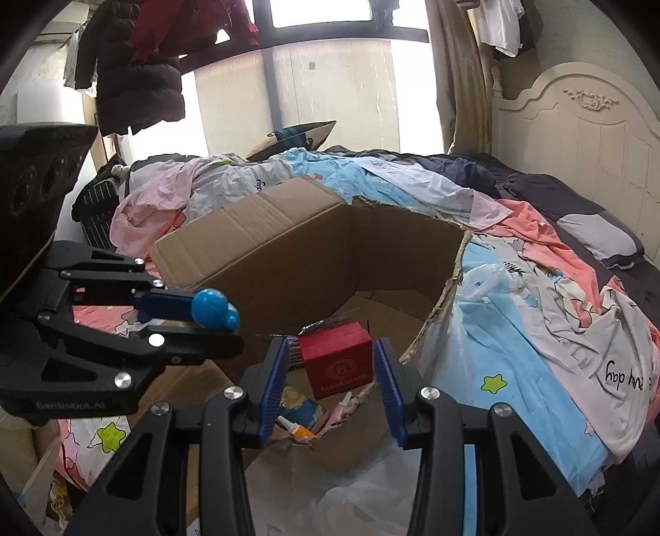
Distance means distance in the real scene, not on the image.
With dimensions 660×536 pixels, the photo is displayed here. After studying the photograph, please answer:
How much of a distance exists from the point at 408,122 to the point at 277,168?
105.2cm

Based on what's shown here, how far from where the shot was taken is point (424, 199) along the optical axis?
615 millimetres

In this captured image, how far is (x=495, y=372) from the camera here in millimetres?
254

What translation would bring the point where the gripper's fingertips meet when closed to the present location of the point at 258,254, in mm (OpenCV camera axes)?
(-73, -64, 115)

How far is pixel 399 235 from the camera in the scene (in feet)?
0.99

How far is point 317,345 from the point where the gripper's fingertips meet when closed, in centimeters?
11.8

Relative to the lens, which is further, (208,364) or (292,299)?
(292,299)

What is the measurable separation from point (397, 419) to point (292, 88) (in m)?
1.55

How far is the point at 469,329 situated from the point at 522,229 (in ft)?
1.31

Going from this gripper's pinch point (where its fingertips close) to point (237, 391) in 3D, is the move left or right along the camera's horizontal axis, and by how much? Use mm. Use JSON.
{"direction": "left", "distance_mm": 33}

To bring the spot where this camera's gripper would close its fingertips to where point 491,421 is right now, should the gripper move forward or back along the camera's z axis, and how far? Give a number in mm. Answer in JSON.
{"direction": "back", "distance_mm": 69}

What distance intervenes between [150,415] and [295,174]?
70.9cm

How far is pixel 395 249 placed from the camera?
318 mm

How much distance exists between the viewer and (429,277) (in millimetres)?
305

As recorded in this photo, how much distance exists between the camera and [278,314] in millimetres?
289

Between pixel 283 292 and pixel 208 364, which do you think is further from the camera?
pixel 283 292

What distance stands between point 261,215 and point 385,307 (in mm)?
218

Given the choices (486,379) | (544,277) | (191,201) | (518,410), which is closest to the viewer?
(518,410)

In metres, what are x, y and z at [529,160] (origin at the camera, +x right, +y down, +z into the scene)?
(1.049, -0.643, 0.911)

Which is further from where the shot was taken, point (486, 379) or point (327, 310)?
point (327, 310)

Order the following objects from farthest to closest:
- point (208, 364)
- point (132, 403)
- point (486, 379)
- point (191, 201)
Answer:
point (191, 201) → point (486, 379) → point (208, 364) → point (132, 403)

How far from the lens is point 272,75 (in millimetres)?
1042

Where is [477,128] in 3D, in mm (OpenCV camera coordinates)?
(883, -926, 1133)

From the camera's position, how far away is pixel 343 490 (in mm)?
150

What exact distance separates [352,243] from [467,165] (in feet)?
1.83

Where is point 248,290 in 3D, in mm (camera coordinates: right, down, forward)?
(-83, 9, 248)

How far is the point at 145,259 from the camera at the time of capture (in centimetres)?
62.0
